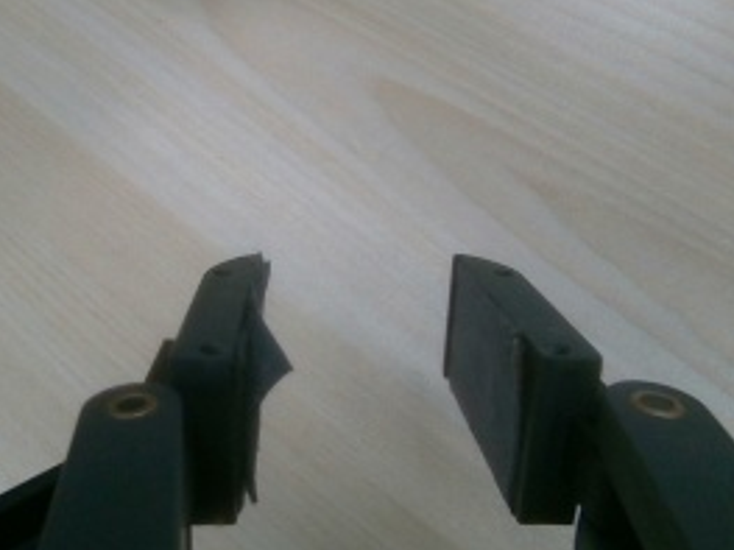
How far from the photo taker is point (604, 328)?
0.151 metres

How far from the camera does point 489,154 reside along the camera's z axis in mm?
166

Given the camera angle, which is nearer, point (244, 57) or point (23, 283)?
point (23, 283)

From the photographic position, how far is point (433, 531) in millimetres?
137

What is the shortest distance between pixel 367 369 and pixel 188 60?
0.108 metres

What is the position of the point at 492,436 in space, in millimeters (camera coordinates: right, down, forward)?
(18, 23, 89)

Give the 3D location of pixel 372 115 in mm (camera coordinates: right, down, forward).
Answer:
(1, -45, 170)

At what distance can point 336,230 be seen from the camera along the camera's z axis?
160 millimetres

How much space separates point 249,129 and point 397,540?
4.44 inches

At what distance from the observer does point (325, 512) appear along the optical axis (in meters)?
0.138

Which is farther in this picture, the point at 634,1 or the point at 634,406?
the point at 634,1

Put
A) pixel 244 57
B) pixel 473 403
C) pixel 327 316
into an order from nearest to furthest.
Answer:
pixel 473 403 < pixel 327 316 < pixel 244 57

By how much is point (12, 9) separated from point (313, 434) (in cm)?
16.8

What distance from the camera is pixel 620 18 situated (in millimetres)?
179

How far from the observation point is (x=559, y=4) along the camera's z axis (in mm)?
181

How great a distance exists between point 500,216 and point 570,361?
0.088 m

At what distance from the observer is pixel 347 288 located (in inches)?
6.10

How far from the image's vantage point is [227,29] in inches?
7.13

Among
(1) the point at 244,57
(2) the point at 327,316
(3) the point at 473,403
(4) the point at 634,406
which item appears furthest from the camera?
(1) the point at 244,57

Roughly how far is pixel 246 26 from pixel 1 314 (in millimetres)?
110

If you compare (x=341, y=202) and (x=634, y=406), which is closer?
(x=634, y=406)

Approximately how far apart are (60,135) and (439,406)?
132mm

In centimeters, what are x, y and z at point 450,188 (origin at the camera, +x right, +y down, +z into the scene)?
(2.2, -2.3, 16.3)
